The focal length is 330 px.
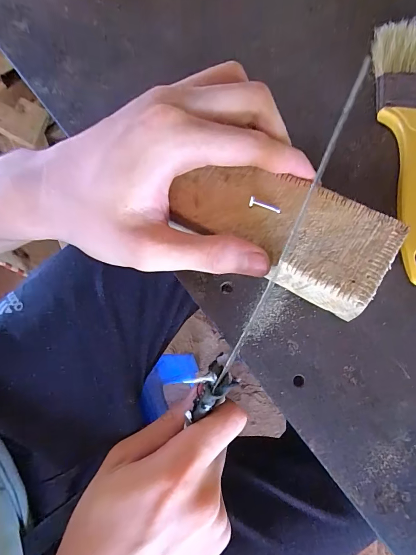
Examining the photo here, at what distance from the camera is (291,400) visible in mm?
171

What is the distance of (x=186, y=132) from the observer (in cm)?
16.5

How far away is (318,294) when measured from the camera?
0.562 ft

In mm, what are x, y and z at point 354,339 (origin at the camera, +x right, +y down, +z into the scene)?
(87, 37, 178)

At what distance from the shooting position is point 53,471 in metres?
0.310

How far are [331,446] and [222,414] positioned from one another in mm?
63

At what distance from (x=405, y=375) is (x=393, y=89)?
18.5 centimetres

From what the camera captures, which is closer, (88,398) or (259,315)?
(259,315)

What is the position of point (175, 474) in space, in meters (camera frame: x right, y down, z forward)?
(-0.016, 0.099, 0.151)

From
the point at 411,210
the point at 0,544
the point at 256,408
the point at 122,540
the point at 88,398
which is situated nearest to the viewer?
the point at 122,540

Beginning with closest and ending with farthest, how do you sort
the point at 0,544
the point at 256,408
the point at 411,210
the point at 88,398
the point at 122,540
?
the point at 122,540 → the point at 411,210 → the point at 0,544 → the point at 88,398 → the point at 256,408

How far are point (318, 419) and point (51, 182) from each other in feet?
0.610

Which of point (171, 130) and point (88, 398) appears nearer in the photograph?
point (171, 130)

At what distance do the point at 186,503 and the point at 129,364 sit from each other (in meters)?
0.243

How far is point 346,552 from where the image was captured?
28.2cm

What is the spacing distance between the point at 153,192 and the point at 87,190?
32 mm

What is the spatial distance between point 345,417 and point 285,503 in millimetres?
207

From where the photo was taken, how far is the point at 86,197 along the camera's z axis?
0.177 meters

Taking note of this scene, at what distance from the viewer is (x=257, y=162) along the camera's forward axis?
7.08 inches

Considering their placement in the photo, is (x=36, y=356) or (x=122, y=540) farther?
(x=36, y=356)

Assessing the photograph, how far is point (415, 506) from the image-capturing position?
0.462 feet

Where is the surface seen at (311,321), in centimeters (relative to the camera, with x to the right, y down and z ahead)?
(6.2, 2.8, 18.5)

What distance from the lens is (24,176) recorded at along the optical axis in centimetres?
19.1
